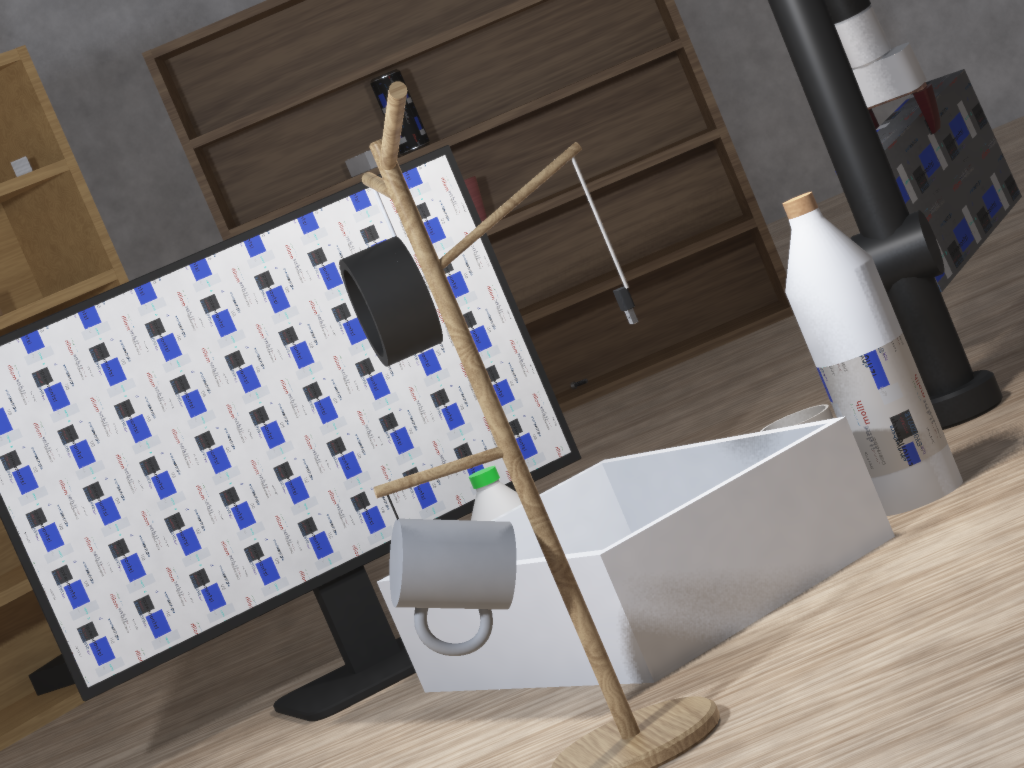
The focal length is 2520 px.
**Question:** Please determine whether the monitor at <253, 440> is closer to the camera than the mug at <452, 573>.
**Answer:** no

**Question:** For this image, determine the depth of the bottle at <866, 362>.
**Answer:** The camera is 2.36 m from the bottle at <866, 362>.

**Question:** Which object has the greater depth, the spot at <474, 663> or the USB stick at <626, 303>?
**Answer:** The spot at <474, 663> is deeper.

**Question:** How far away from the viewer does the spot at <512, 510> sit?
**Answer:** The depth is 2.56 m.

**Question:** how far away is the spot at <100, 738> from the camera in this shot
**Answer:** 2.98 m, roughly.

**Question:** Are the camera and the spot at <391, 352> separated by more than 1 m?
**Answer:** yes

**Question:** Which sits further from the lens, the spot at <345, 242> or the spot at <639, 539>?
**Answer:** Farther: the spot at <345, 242>

